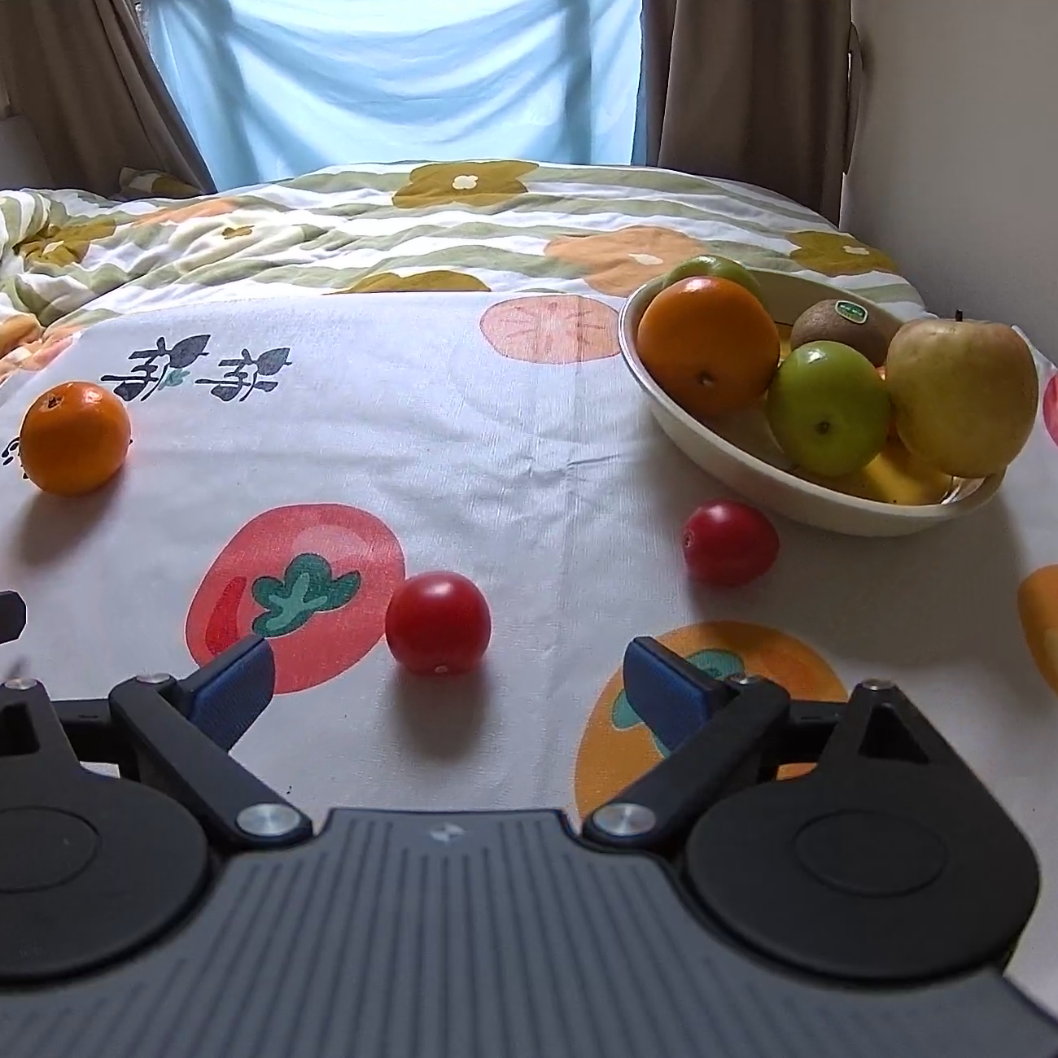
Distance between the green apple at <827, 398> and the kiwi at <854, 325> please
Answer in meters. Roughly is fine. 0.09 m
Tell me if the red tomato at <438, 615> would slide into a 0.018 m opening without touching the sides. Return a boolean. false
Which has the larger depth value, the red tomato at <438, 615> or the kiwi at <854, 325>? the kiwi
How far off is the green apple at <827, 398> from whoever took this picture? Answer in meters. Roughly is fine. 0.19 m
